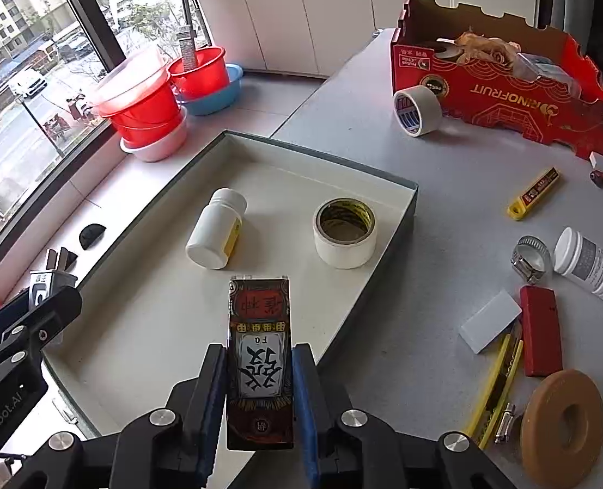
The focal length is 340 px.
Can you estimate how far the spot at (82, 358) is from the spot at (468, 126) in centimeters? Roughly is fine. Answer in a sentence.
The segment joining the spot at (468, 126) and the spot at (82, 358) has a length of 47 cm.
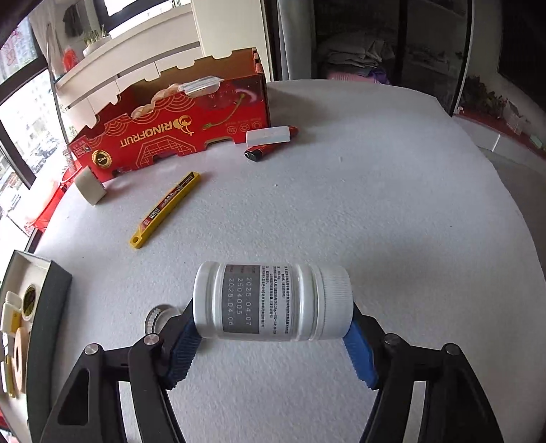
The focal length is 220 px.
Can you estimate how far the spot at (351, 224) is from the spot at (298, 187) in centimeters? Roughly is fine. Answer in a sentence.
The segment joining the spot at (298, 187) and the spot at (351, 224) has a length of 6 cm.
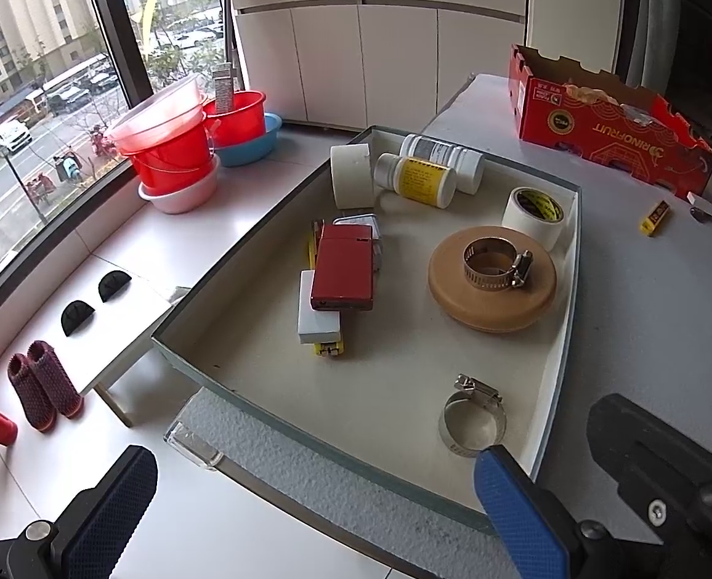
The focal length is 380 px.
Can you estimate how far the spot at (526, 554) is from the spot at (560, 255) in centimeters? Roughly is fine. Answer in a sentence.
The segment joining the spot at (560, 255) and the spot at (526, 554) has a length of 25 cm.
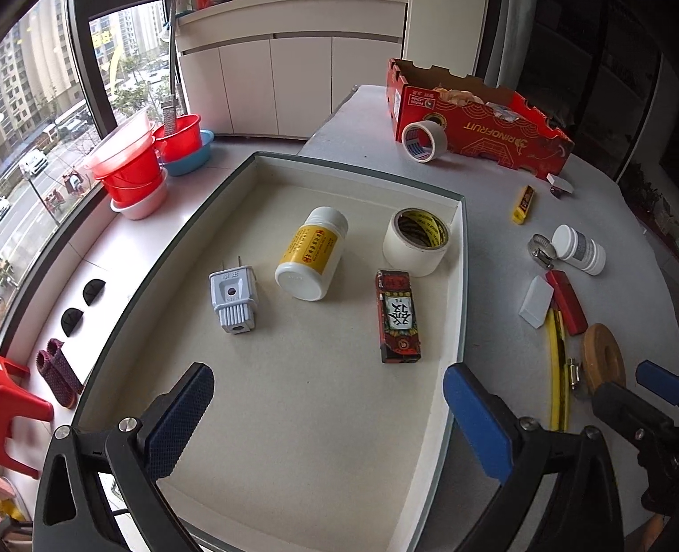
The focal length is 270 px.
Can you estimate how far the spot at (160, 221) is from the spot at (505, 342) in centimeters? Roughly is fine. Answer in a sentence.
The segment joining the spot at (505, 342) and the spot at (160, 221) has a length of 127 cm.
